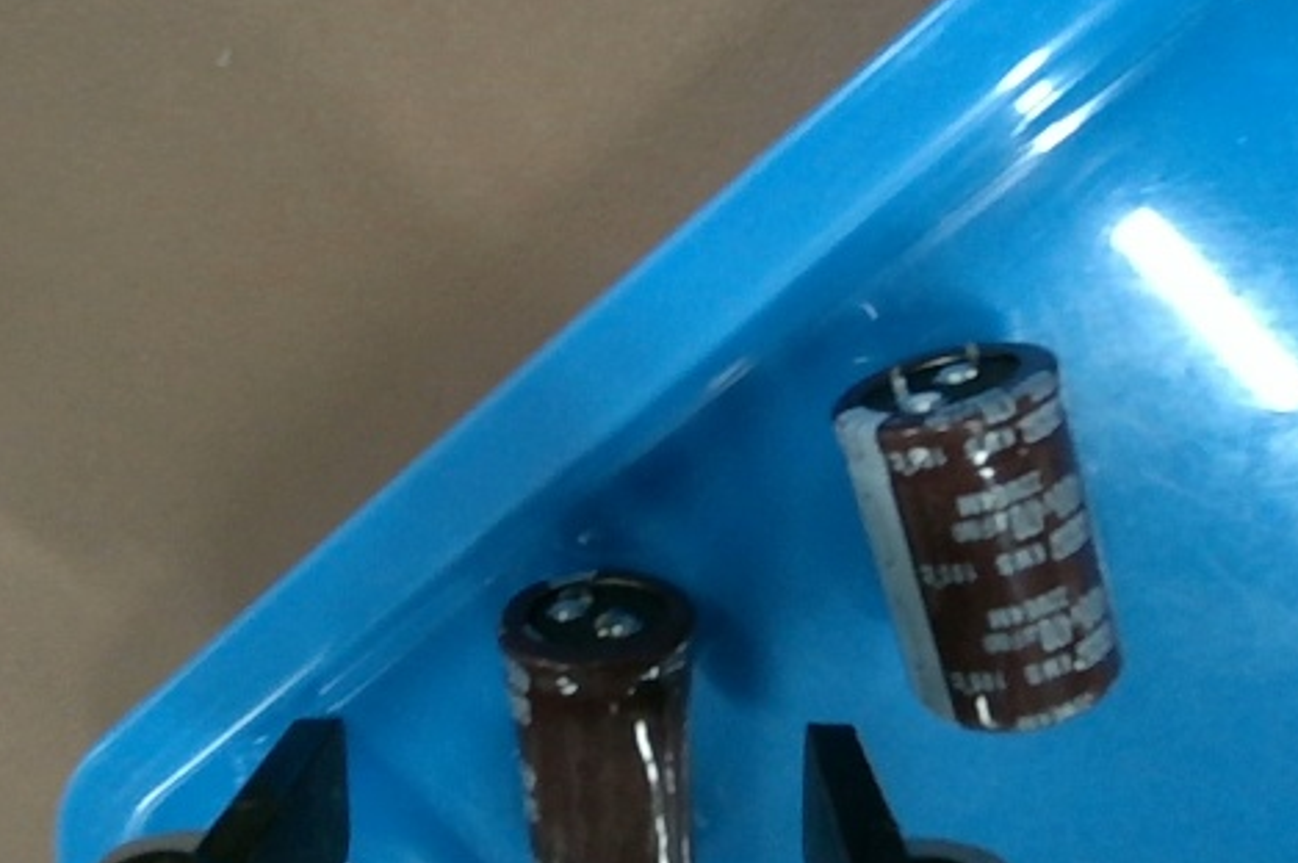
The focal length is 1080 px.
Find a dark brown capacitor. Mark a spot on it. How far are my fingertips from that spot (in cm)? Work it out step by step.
Where the fingertips would meet: at (572, 804), depth ≈ 16.4 cm
Dark brown capacitor: at (596, 643), depth ≈ 15.2 cm
Forward = object depth - fingertip depth = 15.2 - 16.4 = -1.2 cm
Right of the fingertips ≈ 0.4 cm
Down from the fingertips ≈ -2.8 cm
Distance = √(forward² + right² + down²) = √((-1.2)² + 0.4² + (-2.8)²) = 3.1 cm
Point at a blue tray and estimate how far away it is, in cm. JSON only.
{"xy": [1188, 150], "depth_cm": 14.1}
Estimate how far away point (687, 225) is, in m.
0.12
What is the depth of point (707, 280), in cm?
12.5
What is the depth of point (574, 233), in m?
0.16
